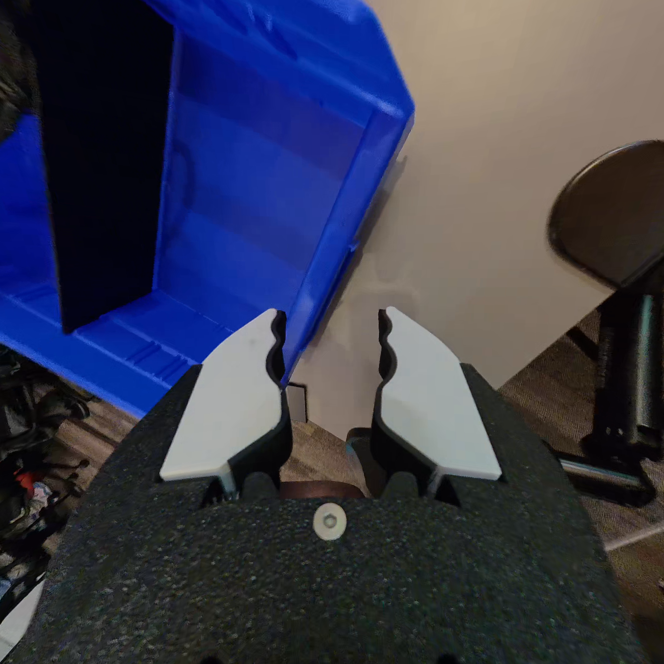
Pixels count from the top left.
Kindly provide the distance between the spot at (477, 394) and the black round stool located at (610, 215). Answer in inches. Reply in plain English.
Straight-line distance, the spot at (477, 394) to the black round stool located at (610, 215): 5.9 inches.

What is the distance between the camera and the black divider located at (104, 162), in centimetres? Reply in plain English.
Relative to the camera, the black divider located at (104, 162) sits at a depth of 16.3 centimetres.

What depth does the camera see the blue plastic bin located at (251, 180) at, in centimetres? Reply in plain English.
The blue plastic bin located at (251, 180) lies at roughly 19.4 centimetres from the camera.

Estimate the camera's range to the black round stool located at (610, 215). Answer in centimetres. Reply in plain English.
The estimated depth of the black round stool located at (610, 215) from the camera is 14.9 centimetres.

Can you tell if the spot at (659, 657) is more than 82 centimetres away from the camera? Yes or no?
Yes.

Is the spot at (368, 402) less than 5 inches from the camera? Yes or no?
No.

